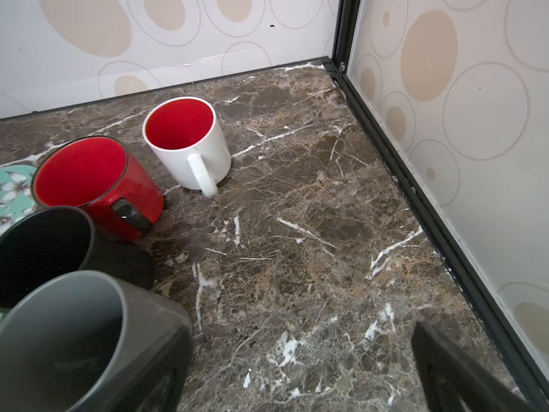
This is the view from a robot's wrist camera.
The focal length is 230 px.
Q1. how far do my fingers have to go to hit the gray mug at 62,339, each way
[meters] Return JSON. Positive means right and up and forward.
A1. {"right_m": -0.184, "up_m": -0.079, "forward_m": 0.055}

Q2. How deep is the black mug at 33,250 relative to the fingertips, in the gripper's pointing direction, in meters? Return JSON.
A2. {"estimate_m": 0.106}

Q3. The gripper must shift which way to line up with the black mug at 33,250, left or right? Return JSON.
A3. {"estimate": "left"}

